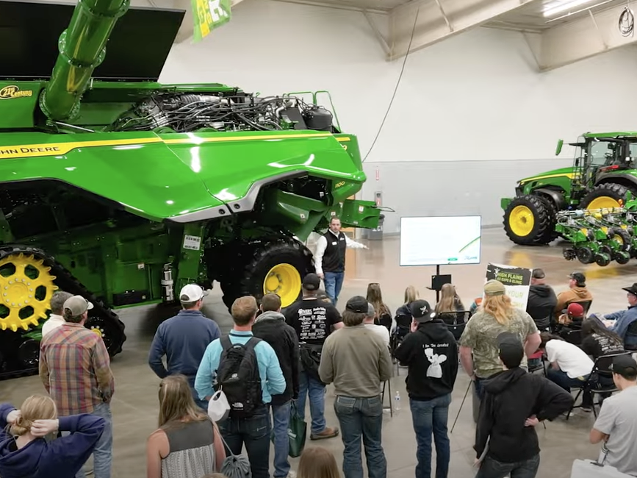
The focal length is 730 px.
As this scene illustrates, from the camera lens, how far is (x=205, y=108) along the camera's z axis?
377 inches

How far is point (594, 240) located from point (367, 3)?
30.0 feet

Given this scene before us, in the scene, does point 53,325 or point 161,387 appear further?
point 53,325

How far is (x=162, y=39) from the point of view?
8611 mm

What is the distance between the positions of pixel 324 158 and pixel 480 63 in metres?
14.7

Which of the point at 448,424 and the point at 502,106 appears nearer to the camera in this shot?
the point at 448,424

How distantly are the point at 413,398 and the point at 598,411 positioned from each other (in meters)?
2.64

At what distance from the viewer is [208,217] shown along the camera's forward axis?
8.29m

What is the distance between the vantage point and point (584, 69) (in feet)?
84.4

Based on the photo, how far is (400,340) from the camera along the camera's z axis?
732cm

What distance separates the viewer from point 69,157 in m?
7.80

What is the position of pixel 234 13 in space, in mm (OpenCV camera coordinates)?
(-2081, -5542, 17926)

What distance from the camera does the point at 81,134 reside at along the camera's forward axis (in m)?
8.08

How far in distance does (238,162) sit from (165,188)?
1.11 metres

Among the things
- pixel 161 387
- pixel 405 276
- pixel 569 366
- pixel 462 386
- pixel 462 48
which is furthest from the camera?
pixel 462 48

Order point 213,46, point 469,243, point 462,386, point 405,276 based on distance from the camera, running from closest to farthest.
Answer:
1. point 462,386
2. point 469,243
3. point 405,276
4. point 213,46

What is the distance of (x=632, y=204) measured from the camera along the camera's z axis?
15.2m

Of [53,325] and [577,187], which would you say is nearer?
[53,325]

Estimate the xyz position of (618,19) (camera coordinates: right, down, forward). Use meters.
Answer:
(8.63, -6.31, 21.60)

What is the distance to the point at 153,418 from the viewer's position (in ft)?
21.4

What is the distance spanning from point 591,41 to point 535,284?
1721 centimetres

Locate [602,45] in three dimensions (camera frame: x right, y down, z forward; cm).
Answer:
(840, -574, 2220)

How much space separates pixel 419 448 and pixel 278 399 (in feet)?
3.43
